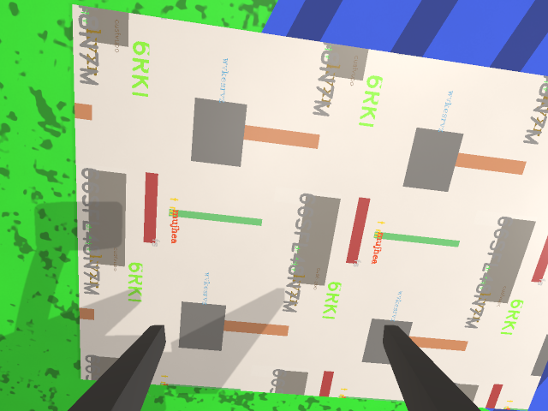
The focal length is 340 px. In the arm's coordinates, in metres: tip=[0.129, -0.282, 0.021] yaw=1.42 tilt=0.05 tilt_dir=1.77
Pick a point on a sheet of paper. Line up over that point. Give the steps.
Sheet of paper: pixel (306, 211)
Where the gripper would land: (268, 251)
Error right in the image ≈ 0.022 m
Error up in the image ≈ 0.024 m
Image right, in the arm's axes = (cos(yaw), sin(yaw)) = (cos(1.42), sin(1.42)) = (0.150, 0.989)
Image up, in the arm's axes = (-sin(yaw), cos(yaw)) = (-0.989, 0.150)
Move = error right × image right + error up × image up = 0.022 × (0.150, 0.989) + 0.024 × (-0.989, 0.150) = (-0.020, 0.025) m
Goal = tip + move = (0.129, -0.282) + (-0.020, 0.025) = (0.109, -0.257) m
Distance to move = √((-0.020)² + 0.025²) = 0.032 m
Lined up before moving (within 0.02 m)? 0.032 ≥ 0.02, so no
